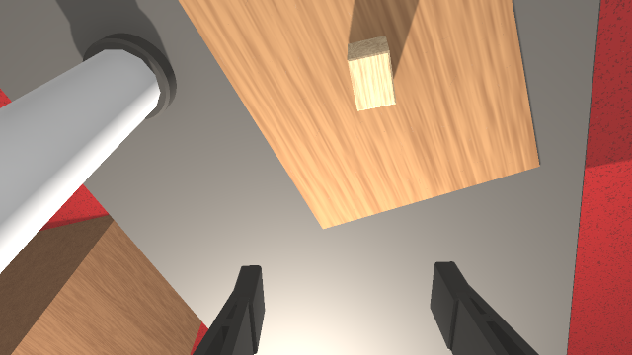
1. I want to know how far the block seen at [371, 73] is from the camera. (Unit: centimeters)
32.2
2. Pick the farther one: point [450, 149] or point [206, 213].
point [206, 213]
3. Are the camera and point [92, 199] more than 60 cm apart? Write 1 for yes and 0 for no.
1
